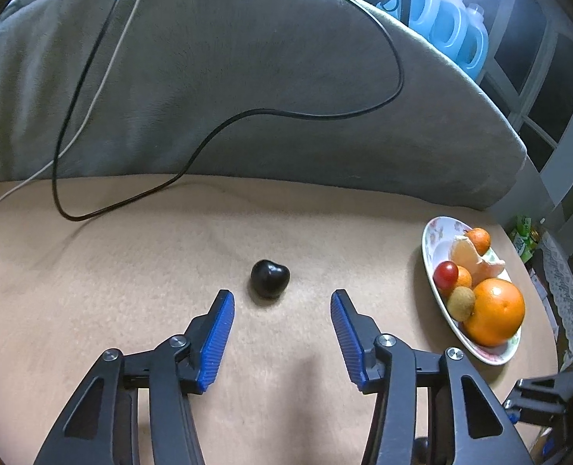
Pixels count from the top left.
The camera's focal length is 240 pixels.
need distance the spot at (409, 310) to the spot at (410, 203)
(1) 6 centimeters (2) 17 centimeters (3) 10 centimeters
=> (2) 17 centimeters
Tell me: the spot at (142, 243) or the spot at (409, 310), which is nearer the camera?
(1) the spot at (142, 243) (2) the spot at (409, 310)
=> (1) the spot at (142, 243)
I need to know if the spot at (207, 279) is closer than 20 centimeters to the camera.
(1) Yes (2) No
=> (1) Yes
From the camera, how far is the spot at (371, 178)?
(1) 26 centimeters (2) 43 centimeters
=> (1) 26 centimeters
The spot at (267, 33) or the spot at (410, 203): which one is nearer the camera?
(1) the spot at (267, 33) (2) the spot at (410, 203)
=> (1) the spot at (267, 33)
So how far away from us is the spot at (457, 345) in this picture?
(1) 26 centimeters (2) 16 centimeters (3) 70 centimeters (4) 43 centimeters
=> (2) 16 centimeters
